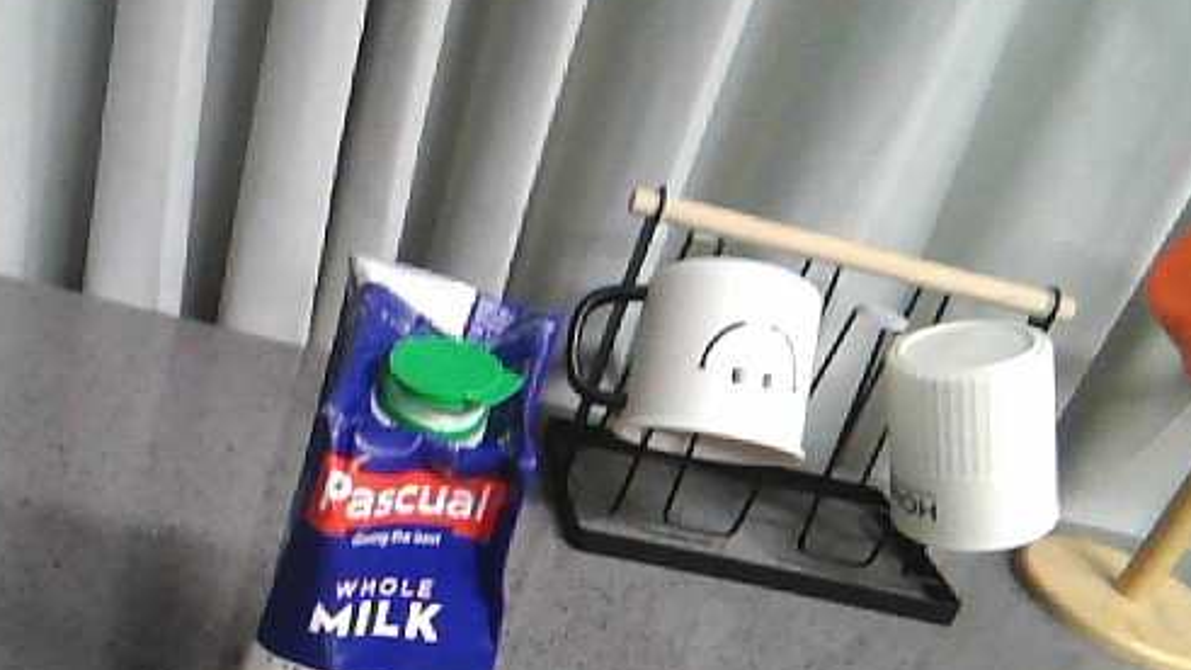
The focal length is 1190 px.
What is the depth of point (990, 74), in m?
0.72
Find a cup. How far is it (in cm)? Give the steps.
Location: (969, 384)
Opposite edges: (968, 321), (976, 549)
Size in the image = sqrt((976 - 968)**2 + (549 - 321)**2) = 228 px
Actual size ~ 11.8 cm
Distance from the camera = focal length * actual size / size in the image = 1190 * 11.8 / 228 = 61.6 cm
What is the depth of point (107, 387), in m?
0.64
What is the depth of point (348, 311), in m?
0.34
